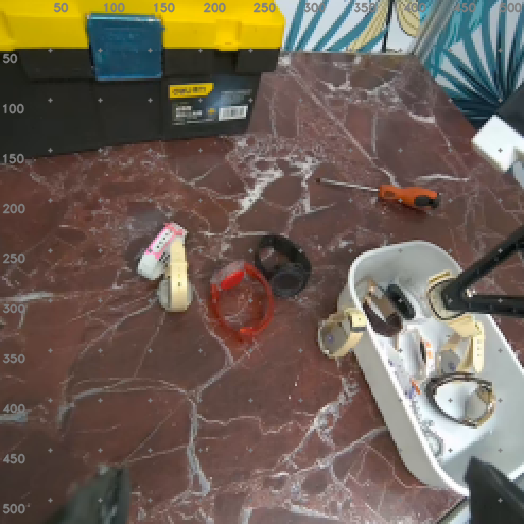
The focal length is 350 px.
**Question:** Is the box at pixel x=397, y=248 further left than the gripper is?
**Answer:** nope

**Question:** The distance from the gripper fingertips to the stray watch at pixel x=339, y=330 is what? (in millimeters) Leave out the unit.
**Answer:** 285

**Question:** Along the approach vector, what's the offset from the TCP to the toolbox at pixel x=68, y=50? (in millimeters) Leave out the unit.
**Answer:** 305

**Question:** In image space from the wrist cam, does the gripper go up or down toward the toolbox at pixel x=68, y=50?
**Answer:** up

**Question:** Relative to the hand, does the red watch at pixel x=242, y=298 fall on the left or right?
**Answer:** left

